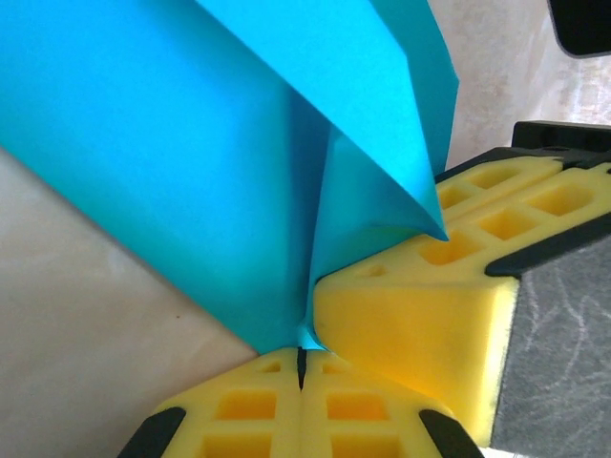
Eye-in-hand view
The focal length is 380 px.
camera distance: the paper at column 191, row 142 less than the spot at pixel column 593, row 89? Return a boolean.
true
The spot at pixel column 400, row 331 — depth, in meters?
0.070 m
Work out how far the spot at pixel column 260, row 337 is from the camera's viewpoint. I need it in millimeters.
85 mm
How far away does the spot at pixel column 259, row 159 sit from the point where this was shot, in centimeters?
7.5 cm
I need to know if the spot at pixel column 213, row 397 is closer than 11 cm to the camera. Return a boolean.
true
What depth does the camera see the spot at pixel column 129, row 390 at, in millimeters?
67 mm
